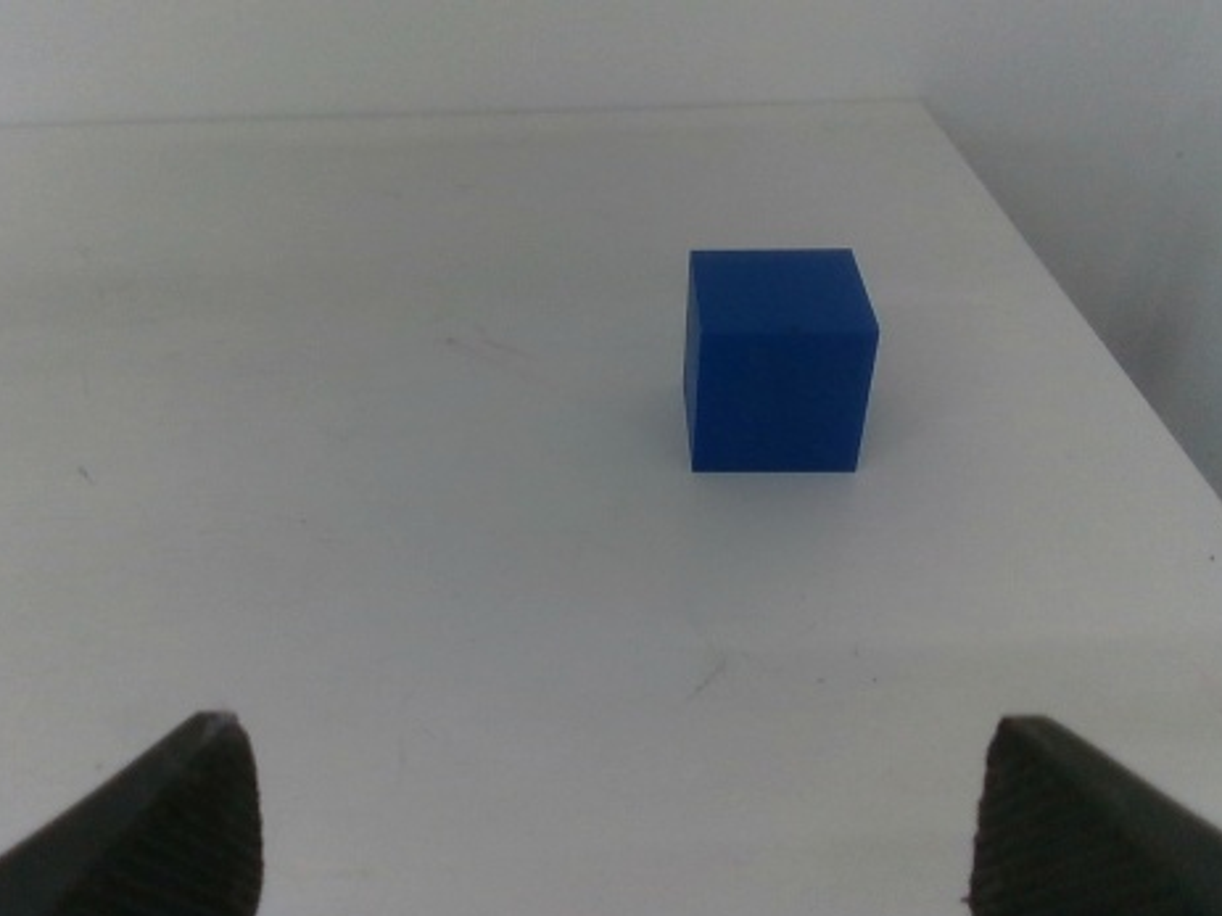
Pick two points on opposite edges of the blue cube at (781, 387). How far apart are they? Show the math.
Physical span ≈ 7.0 cm
Endpoints: (781, 249), (781, 471)
Span in pixels = 471 − 249 = 222 px
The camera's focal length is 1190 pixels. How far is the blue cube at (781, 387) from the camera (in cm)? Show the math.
Distance from the camera = focal length × physical span / span in pixels = 1190 × 7.0 / 222 = 37.5 cm
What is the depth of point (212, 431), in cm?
39.2
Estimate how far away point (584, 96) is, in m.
0.603
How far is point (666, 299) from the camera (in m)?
0.456
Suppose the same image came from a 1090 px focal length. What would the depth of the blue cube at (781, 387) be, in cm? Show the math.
Distance from the camera = focal length × physical span / span in pixels = 1090 × 7.0 / 222 = 34.4 cm
